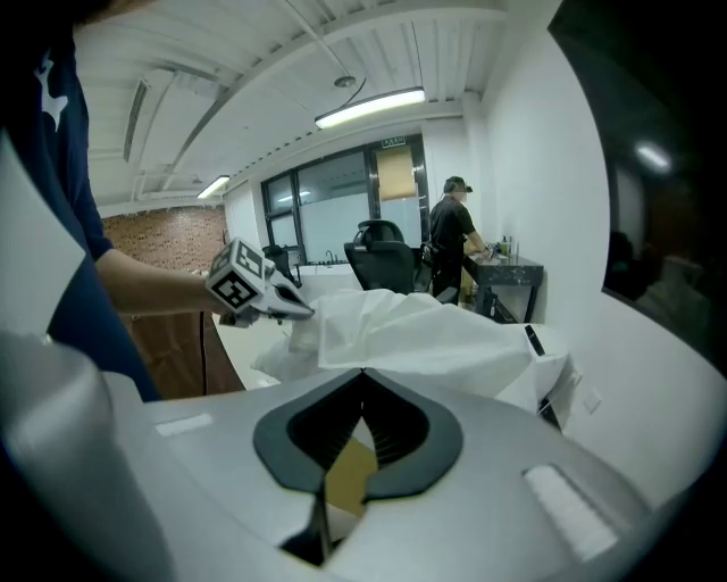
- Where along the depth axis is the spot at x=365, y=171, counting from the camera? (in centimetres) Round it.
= 258
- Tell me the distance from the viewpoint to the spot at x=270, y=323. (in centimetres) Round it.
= 235
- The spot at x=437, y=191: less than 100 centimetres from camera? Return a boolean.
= False
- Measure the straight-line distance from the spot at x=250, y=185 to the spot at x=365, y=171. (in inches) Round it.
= 102
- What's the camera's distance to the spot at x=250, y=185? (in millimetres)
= 3076
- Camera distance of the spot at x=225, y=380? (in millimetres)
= 677
